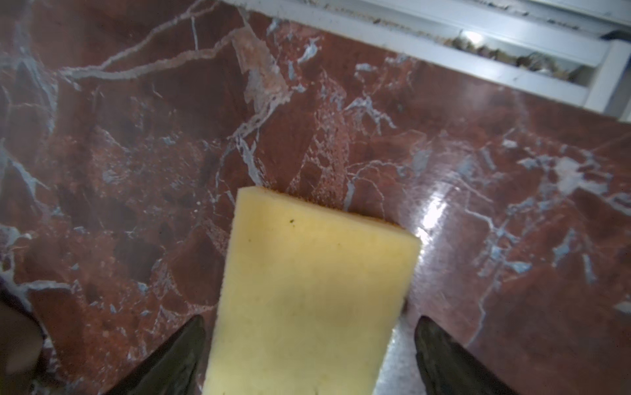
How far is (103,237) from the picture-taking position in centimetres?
11.8

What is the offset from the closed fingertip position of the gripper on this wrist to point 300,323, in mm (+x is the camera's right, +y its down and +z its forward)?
(-2, -5, -7)

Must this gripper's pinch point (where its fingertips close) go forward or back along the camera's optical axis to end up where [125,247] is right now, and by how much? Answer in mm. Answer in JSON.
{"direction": "forward", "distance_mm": 23}

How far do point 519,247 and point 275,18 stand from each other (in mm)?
139

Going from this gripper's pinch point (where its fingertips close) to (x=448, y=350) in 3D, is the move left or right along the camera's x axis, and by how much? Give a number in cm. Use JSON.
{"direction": "right", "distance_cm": 4.7}

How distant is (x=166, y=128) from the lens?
0.106 meters

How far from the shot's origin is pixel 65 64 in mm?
107

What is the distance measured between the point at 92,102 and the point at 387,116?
140 millimetres

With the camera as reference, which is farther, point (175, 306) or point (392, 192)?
point (175, 306)

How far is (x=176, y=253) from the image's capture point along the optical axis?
0.114 m

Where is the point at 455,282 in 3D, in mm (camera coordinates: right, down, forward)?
(67, 35, 100)

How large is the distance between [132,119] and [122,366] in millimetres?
129

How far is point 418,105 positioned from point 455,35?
3.4 cm

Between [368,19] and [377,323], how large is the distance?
0.378ft

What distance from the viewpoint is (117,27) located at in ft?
0.335

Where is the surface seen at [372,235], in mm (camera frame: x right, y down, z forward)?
(24, 12, 80)

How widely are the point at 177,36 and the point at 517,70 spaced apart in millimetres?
146

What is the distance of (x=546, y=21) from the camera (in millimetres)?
92

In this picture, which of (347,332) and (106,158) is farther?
(106,158)

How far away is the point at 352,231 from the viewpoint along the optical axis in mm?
81

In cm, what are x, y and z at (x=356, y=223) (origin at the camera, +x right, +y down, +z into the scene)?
(1.8, 0.8, 8.1)

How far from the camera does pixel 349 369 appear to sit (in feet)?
0.289

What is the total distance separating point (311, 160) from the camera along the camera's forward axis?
0.328ft

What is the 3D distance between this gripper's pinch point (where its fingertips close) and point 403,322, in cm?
4.8

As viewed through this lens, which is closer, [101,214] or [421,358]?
[421,358]
